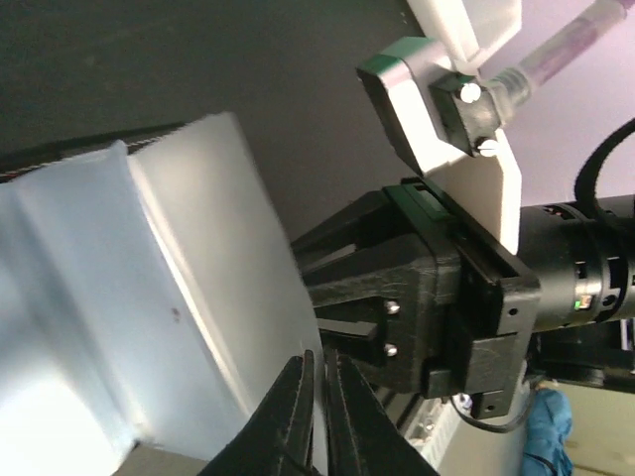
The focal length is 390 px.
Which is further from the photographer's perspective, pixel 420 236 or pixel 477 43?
pixel 477 43

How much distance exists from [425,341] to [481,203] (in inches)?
2.18

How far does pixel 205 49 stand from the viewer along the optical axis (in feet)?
0.57

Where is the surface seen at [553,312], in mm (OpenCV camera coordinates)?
(93, 28, 152)

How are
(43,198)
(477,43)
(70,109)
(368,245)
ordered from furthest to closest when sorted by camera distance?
(477,43) → (368,245) → (70,109) → (43,198)

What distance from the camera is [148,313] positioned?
4.10 inches

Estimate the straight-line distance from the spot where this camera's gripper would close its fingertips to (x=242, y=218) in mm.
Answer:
48

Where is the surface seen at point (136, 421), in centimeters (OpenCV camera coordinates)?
(-6.0, 6.0, 12.7)

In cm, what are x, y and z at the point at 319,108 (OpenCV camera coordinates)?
(0.1, -8.2, 24.0)

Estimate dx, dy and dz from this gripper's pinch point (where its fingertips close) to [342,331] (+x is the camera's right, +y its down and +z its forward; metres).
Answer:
(0.010, 0.006, 0.072)

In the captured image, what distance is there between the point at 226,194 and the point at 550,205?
0.472 feet

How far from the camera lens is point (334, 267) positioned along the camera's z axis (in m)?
0.15

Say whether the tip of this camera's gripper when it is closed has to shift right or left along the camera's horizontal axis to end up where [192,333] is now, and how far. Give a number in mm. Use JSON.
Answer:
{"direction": "left", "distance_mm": 33}

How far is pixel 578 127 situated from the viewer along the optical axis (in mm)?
564

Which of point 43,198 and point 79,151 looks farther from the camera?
point 79,151

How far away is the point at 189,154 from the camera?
0.330ft

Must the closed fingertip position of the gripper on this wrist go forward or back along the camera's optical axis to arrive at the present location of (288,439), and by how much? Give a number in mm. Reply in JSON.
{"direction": "back", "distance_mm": 39}

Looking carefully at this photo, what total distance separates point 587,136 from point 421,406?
0.48m

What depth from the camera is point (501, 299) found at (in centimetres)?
11.9

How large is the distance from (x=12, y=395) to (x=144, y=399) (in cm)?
3.5

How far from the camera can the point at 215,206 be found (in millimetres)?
105

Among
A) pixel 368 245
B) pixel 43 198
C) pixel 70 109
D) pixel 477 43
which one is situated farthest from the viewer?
pixel 477 43

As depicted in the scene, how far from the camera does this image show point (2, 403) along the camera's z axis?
3.85 inches

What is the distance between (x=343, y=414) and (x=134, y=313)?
6.9 centimetres

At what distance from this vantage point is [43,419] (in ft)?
0.35

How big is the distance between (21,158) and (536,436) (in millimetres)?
826
